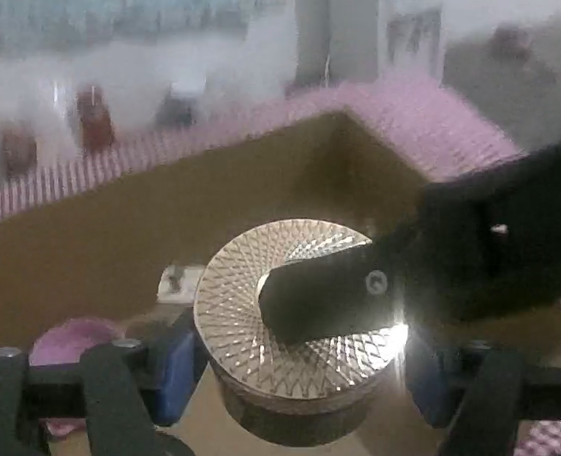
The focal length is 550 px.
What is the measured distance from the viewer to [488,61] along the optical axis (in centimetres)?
169.0

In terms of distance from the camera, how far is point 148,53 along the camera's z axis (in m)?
1.386

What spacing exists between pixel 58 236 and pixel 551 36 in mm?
2050

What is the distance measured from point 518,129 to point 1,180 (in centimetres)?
139.6

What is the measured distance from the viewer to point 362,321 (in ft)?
0.357

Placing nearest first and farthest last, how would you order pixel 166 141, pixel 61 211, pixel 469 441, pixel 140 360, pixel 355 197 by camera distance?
1. pixel 469 441
2. pixel 140 360
3. pixel 61 211
4. pixel 355 197
5. pixel 166 141

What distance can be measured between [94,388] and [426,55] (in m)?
1.554

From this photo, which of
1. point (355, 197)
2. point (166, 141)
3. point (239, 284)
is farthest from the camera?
point (166, 141)

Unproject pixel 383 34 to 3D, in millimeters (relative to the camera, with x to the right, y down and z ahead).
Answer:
(272, -510, 1366)

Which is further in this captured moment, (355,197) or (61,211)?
(355,197)

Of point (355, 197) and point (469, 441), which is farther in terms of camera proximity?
point (355, 197)

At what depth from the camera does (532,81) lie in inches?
61.77

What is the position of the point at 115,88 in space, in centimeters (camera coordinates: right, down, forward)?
(-45.1, -37.3, 140.6)

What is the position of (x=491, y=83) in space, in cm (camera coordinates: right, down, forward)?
(65.8, -44.4, 156.9)

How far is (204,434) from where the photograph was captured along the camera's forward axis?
0.305 meters

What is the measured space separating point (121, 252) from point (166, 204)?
44 mm

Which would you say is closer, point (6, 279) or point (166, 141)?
point (6, 279)

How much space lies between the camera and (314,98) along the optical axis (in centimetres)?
59.8

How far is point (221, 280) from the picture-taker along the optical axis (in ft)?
0.451

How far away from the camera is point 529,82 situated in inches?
61.82

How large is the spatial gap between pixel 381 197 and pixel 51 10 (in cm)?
118.6

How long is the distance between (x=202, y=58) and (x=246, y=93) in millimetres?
158

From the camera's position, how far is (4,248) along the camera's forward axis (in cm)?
30.3
